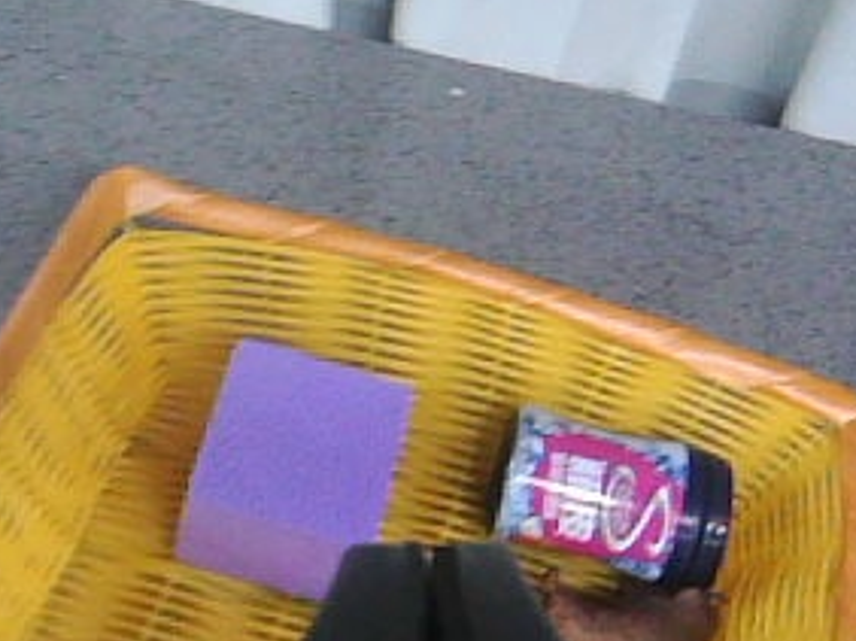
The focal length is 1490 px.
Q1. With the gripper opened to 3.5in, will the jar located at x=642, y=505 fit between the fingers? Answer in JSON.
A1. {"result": true}

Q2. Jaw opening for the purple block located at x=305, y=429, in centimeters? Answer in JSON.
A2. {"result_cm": 6.0}

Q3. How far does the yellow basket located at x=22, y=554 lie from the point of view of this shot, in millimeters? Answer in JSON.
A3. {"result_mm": 474}

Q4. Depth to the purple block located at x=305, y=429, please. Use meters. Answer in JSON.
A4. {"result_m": 0.473}

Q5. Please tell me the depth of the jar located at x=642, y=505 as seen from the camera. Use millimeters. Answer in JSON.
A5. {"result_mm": 499}

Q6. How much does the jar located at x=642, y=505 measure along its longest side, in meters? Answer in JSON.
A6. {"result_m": 0.077}

